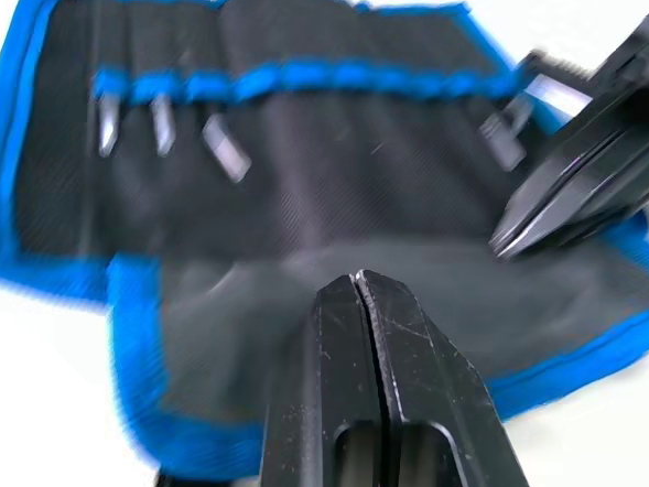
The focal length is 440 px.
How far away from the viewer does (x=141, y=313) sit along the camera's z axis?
0.314ft

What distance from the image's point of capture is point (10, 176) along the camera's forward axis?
0.113 metres

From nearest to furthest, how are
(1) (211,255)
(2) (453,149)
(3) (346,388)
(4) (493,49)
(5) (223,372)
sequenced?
(3) (346,388) → (5) (223,372) → (1) (211,255) → (2) (453,149) → (4) (493,49)

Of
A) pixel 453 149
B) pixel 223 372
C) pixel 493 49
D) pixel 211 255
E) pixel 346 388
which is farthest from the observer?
pixel 493 49

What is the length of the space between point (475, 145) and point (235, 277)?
0.112 metres

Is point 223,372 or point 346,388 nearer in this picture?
point 346,388

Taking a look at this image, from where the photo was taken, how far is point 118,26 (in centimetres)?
16.8

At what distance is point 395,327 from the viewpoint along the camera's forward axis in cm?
6.9

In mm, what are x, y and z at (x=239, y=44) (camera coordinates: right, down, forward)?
(-34, -79, 172)

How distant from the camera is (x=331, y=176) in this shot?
0.136m

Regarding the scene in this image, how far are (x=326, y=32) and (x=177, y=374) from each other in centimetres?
15.5

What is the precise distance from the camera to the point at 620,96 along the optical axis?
0.138 m

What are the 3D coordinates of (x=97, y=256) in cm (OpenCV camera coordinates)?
(-5.6, 0.3, 10.6)

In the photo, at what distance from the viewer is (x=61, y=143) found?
12.7 centimetres

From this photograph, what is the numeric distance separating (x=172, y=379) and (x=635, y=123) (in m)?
0.148

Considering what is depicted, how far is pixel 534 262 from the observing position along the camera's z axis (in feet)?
0.448

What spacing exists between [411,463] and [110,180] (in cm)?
11.0

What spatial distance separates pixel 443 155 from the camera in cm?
15.7

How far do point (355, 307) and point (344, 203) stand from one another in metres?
0.060

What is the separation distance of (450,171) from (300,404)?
11.3cm

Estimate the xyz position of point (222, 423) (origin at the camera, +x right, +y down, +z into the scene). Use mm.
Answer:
(-19, 33, 78)

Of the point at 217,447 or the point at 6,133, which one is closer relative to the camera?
the point at 217,447

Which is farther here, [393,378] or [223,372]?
[223,372]
